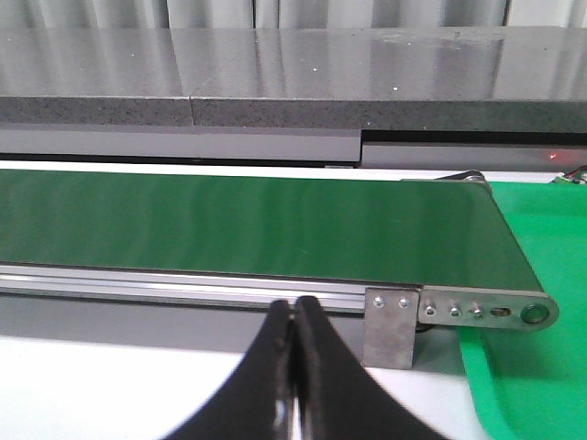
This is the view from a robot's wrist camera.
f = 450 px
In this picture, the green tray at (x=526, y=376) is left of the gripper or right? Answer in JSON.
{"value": "right"}
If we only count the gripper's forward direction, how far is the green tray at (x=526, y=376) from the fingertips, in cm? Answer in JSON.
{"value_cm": 15}
